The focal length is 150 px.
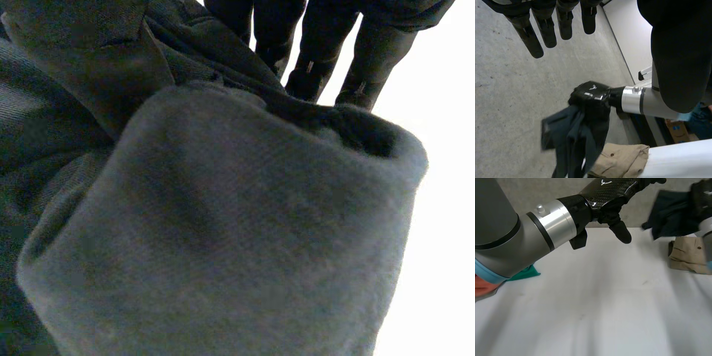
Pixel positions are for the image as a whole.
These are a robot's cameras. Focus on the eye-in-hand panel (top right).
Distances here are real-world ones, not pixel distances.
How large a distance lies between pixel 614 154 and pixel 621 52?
2247 mm

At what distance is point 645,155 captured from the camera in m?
0.599

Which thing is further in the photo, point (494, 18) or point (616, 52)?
point (616, 52)

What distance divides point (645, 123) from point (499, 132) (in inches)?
62.77

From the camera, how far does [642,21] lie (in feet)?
7.526

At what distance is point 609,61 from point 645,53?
75.4cm

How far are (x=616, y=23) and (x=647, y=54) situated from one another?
776 millimetres

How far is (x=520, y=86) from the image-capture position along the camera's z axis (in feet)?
2.494

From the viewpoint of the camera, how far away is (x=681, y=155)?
1.754ft

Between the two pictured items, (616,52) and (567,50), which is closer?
(567,50)

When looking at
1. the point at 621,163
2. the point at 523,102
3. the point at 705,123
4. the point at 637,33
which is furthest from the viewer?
the point at 637,33

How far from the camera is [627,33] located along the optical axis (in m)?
2.470

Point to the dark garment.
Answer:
(571, 137)

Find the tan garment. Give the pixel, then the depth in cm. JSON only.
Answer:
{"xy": [623, 159], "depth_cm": 57.7}

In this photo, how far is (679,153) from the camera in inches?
21.85

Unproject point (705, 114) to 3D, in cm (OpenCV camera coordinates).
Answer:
(82.4, 18.0, 105.9)

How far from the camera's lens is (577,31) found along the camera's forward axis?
1.536 metres

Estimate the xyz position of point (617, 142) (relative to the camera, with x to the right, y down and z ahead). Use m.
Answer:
(0.233, 0.510, 1.413)

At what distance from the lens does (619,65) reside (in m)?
2.357
